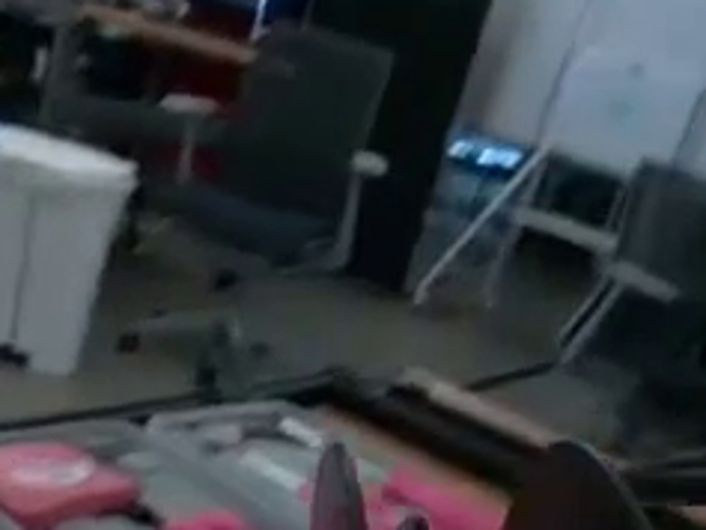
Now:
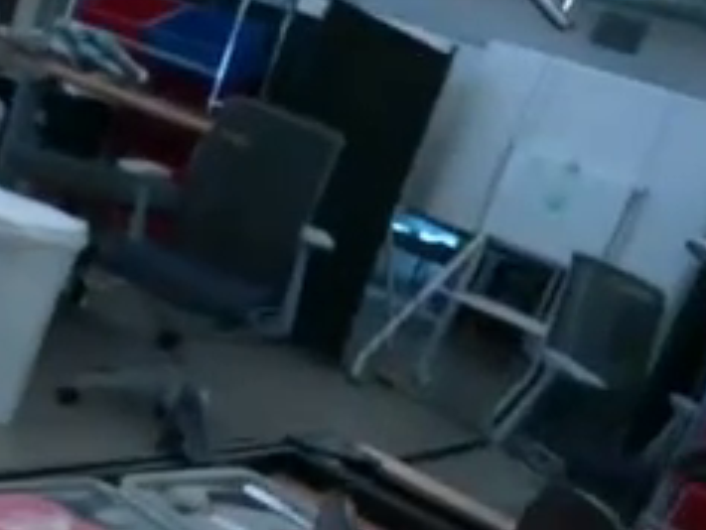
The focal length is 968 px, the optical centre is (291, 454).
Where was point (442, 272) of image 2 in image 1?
[503, 191]
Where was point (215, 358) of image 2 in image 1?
[274, 296]
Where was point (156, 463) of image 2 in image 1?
[187, 401]
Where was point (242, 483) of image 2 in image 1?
[279, 418]
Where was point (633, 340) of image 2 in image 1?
out of view
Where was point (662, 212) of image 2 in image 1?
out of view
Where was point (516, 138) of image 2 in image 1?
[575, 43]
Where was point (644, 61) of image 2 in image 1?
out of view
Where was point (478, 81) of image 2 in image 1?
out of view
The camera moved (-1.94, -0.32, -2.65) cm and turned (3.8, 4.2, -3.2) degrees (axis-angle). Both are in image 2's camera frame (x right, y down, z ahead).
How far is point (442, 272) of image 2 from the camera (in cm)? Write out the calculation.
Match in image 1: (503, 191)
Lens distortion: small
With the camera's turn undone = (503, 191) rotated by (-3.8, -4.2, 3.2) degrees = (439, 272)
Shift in x = 439 - 442 = -3 px, too small to triangulate
Depth by eye ~ 458.2 cm
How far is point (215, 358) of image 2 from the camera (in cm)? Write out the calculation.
Match in image 1: (274, 296)
Lens distortion: small
With the camera's turn undone = (274, 296) rotated by (-3.8, -4.2, 3.2) degrees = (210, 358)
Shift in x = 210 - 215 = -5 px, too small to triangulate
Depth by eye ~ 384.0 cm
